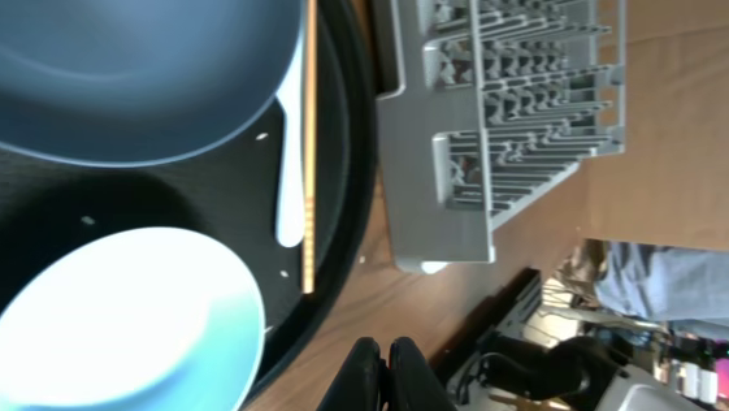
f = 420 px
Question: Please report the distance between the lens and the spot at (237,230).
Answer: That's 278 millimeters.

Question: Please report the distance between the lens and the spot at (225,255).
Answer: That's 223 millimeters.

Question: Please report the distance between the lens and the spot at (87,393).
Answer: That's 218 millimeters.

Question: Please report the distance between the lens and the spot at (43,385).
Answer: That's 205 millimeters.

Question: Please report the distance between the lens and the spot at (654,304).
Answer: That's 1072 millimeters.

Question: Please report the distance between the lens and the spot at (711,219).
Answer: That's 769 millimeters.

